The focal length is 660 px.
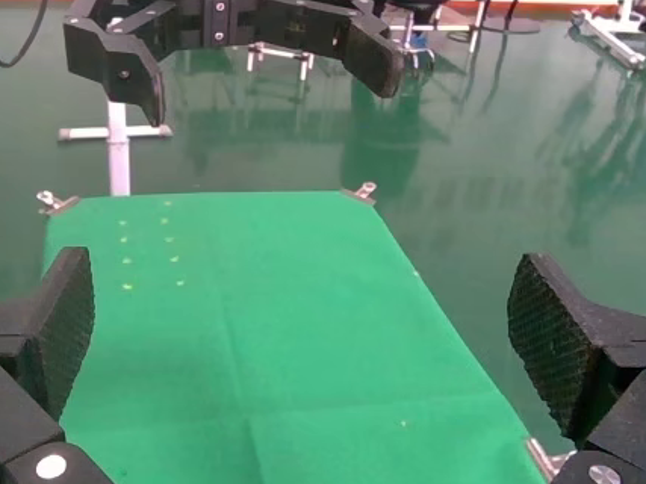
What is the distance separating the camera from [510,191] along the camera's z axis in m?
2.84

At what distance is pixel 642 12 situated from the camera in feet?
15.75

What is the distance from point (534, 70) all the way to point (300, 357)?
11.957 ft

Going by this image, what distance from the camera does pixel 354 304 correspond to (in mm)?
985

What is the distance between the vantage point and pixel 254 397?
2.696 feet

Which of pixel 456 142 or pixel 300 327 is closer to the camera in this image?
pixel 300 327

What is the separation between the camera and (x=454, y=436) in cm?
78.8

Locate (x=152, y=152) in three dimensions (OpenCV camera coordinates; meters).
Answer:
(-0.759, -0.399, 2.864)

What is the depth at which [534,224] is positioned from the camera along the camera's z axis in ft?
8.67

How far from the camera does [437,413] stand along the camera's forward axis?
813 millimetres

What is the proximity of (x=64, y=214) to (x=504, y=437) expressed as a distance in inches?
31.96

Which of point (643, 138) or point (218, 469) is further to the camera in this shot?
point (643, 138)

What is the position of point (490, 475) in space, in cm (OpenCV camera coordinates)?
(18.2, 25.6, 74.2)

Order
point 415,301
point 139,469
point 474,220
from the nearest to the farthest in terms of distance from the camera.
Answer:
point 139,469
point 415,301
point 474,220

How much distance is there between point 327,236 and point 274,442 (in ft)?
1.45

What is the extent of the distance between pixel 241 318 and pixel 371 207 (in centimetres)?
37.8

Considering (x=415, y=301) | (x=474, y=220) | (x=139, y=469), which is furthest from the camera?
(x=474, y=220)

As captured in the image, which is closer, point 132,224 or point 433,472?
point 433,472

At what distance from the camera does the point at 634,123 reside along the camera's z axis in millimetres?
3516

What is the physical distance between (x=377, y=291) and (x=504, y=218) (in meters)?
1.78

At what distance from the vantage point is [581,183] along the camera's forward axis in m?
2.95

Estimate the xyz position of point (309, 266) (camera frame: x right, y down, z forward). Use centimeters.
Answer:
(-2.4, 4.0, 105.7)

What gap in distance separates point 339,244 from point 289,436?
0.41 m
